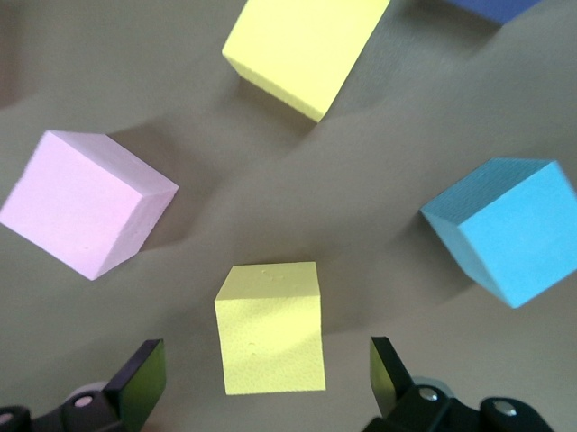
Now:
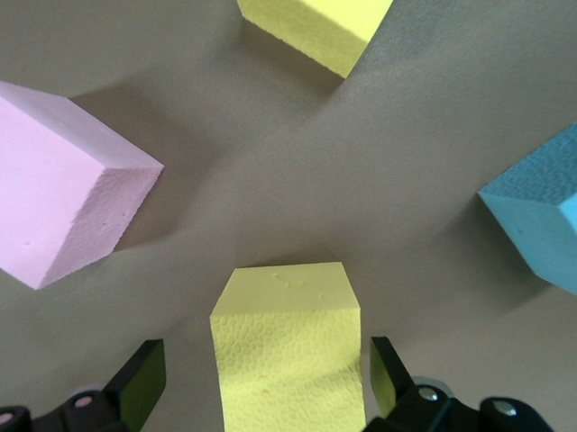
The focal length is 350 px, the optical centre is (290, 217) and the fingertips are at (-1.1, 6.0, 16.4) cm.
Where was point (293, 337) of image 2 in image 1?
[272, 315]
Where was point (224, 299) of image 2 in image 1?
[225, 288]
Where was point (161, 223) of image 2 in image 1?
[176, 230]
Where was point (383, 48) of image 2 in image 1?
[347, 99]
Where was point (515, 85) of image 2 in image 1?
[447, 129]
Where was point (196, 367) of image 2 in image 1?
[202, 342]
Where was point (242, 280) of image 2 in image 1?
[238, 274]
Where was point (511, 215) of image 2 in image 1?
[440, 228]
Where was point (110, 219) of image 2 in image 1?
[140, 228]
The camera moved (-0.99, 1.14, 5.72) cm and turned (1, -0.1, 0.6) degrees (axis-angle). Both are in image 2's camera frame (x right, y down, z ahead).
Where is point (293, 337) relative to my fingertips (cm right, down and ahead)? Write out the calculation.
Same point in image 1: (272, 315)
Lens distortion: small
With the camera's turn undone = (272, 315) rotated by (-1, 0.1, -0.6) degrees = (274, 322)
Disparity in x = 274 - 293 = -19 px
Pixels from centre = 274 - 290 = -16 px
Depth = (focal length × move right - pixels from centre × move ahead) / disparity = (350 × (-0.99) - (-16) × 5.72) / (-19) = (-346.5 - (-91.52)) / (-19) = -254.98 / (-19) = 13.4 cm
Right of the camera = (x - centre x) × depth / focal length = (293 - 290) × 13.4 / 350 = 0.1 cm
Down from the camera = (y - centre y) × depth / focal length = (337 - 217) × 13.4 / 350 = 4.6 cm
Offset = (right, down, depth) - fingertips = (0.1, 4.6, 13.4) - (-1.1, 6.0, 16.4) = (1.2, -1.4, -3.0) cm
Between the fingers? maybe
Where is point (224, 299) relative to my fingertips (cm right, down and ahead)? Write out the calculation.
Same point in image 1: (225, 288)
Lens distortion: small
With the camera's turn undone = (225, 288) rotated by (-1, 0.1, -0.6) degrees = (226, 295)
Disparity in y = 295 - 299 = -4 px, too small to triangulate
Depth by eye ≈ 15.5 cm
Right of the camera = (x - centre x) × depth / focal length = (224 - 290) × 15.5 / 350 = -2.9 cm
Down from the camera = (y - centre y) × depth / focal length = (299 - 217) × 15.5 / 350 = 3.6 cm
Offset = (right, down, depth) - fingertips = (-2.9, 3.6, 15.5) - (-1.1, 6.0, 16.4) = (-1.8, -2.4, -0.9) cm
Between the fingers? no
